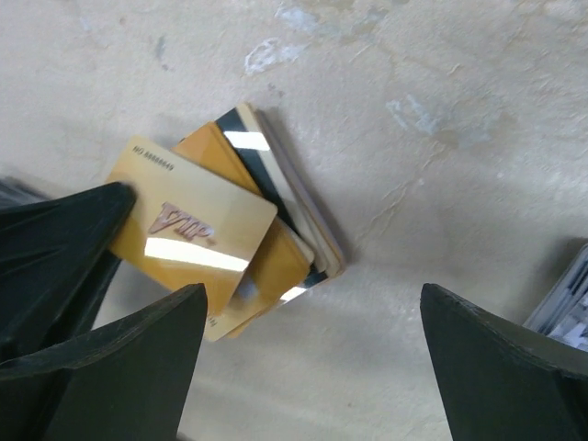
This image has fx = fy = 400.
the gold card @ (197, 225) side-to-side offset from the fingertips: 0.052 meters left
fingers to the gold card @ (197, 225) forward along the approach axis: 0.040 meters
